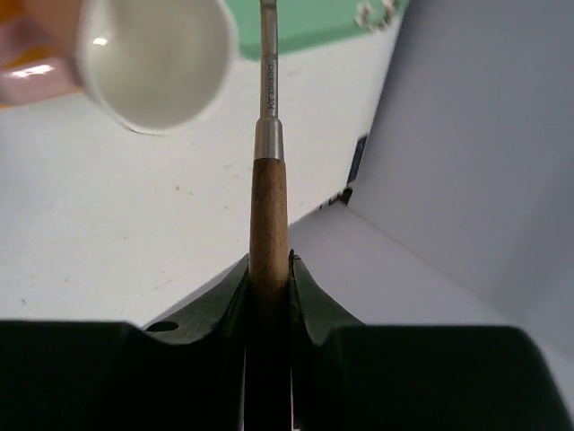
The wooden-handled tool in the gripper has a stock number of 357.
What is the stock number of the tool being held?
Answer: The tool's stock number is 357.
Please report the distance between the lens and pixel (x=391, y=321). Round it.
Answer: Pixel (x=391, y=321) lies at roughly 57cm from the camera.
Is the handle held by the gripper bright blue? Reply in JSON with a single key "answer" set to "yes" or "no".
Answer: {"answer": "no"}
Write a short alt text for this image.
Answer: A black robot gripper holding a wooden-handled tool over a white tabletop.
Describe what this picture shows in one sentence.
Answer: A black gripper holds a tool with a brown wooden handle and a metal shaft above a white surface, with a blurry white round object and a green item nearby.
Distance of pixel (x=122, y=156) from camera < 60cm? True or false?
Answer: true
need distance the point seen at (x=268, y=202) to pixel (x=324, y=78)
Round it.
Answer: The estimated distance from pixel (x=324, y=78) to the point seen at (x=268, y=202) is 40cm.
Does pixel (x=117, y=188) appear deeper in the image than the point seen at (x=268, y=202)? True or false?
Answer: true
